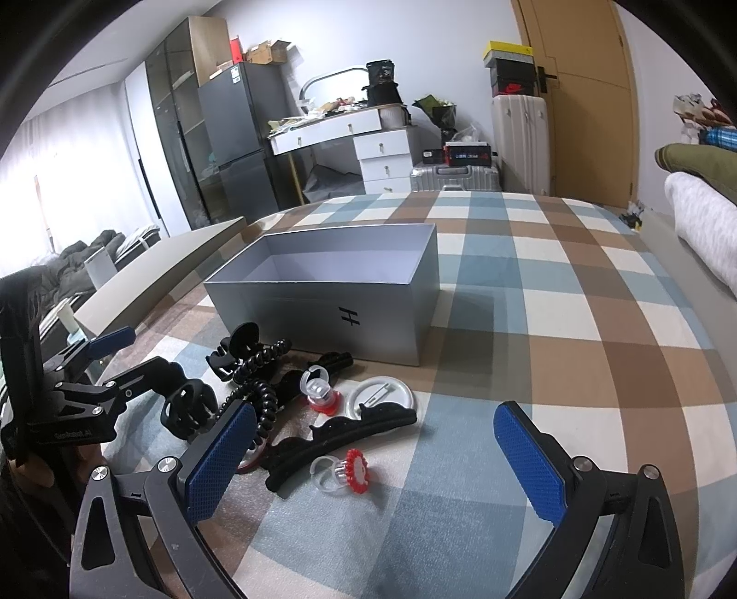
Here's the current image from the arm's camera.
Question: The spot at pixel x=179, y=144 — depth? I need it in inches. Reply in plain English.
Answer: Looking through the camera, the spot at pixel x=179, y=144 is about 69.9in away.

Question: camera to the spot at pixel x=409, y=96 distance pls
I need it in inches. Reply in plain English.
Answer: The depth of the spot at pixel x=409, y=96 is 60.3in.

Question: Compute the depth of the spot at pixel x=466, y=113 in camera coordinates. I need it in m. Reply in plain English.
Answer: The depth of the spot at pixel x=466, y=113 is 1.498m.

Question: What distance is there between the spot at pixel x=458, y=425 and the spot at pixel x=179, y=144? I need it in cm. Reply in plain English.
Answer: Straight-line distance, the spot at pixel x=458, y=425 to the spot at pixel x=179, y=144: 299.9cm.

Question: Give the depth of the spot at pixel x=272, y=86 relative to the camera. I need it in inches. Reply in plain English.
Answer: From where the picture was taken, the spot at pixel x=272, y=86 is about 61.3in away.

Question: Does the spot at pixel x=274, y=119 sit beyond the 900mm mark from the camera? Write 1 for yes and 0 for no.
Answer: 1

